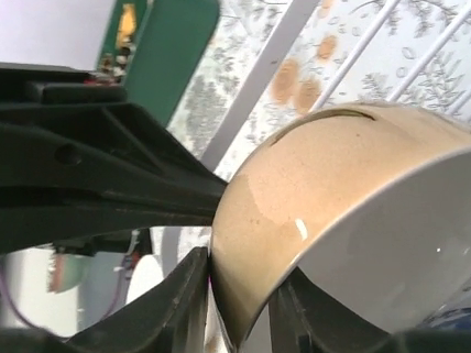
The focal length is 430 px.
gripper tip distance to the beige bowl at x=306, y=211: 0.05 m
